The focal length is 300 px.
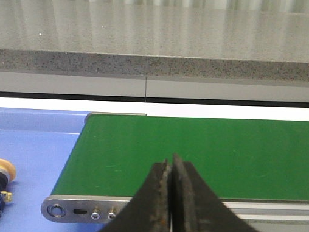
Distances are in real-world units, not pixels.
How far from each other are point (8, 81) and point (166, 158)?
41.8cm

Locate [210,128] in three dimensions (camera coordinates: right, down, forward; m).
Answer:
(0.071, 0.016, 0.375)

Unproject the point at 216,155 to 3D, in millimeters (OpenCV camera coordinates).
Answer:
(68, 43, 325)

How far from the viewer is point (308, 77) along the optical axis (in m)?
0.565

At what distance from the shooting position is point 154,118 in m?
0.397

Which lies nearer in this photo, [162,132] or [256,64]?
[162,132]

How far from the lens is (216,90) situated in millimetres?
600

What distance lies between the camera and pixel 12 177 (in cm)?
37.1

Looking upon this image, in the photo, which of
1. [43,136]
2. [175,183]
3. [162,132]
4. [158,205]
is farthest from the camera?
[43,136]

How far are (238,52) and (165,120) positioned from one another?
0.283 meters

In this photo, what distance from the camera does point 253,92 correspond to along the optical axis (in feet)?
1.964

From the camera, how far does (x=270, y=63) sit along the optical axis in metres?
0.553

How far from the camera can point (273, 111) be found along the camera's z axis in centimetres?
57.0

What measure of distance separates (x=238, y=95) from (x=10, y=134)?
421 millimetres

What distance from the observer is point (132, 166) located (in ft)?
1.006

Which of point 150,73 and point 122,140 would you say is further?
point 150,73

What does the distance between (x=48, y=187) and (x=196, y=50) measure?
1.245 ft

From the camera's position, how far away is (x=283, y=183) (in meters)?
0.285

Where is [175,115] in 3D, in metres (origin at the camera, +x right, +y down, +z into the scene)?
(0.038, -0.001, 0.552)

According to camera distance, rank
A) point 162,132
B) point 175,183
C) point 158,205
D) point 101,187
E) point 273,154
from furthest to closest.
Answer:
point 162,132, point 273,154, point 101,187, point 175,183, point 158,205

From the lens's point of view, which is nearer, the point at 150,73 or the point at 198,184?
the point at 198,184

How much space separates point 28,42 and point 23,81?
0.246 ft

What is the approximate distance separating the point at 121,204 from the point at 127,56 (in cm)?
34.8
